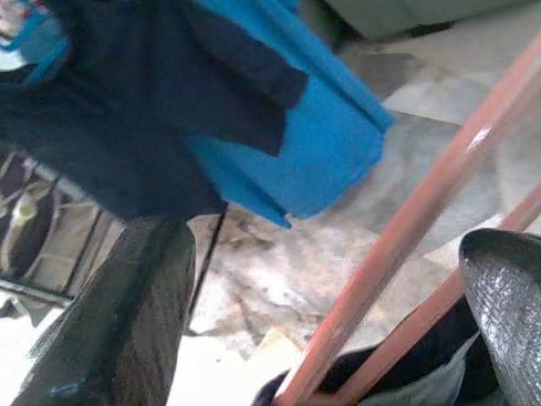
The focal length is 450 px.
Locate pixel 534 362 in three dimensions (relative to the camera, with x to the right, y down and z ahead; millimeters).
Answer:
(43, 26, 69)

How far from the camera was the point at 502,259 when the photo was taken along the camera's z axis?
0.08 m

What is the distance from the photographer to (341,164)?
930 millimetres

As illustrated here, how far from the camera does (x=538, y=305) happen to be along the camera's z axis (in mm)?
69

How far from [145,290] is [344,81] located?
2.807ft

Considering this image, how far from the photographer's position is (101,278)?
7.2cm

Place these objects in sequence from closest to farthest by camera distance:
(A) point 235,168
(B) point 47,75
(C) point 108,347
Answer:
(C) point 108,347 < (B) point 47,75 < (A) point 235,168

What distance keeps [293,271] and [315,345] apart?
91.0cm

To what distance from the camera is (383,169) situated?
101.3cm

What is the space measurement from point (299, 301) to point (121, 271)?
95.9 centimetres

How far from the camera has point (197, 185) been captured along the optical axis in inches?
33.35

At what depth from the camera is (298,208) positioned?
3.280 ft

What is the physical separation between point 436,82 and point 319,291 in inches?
22.22

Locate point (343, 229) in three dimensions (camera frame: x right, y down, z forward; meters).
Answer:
(0.167, 0.062, 1.013)

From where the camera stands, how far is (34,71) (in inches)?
26.08

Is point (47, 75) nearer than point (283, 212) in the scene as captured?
Yes

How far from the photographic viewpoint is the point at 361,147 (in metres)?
0.93

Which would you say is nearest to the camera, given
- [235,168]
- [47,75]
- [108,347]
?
[108,347]

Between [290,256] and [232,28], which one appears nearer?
[232,28]

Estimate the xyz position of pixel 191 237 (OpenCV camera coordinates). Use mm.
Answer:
(-18, 8, 101)

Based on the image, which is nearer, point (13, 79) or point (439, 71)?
point (13, 79)

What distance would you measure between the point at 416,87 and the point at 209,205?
0.58 meters

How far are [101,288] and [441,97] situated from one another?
105.5 centimetres
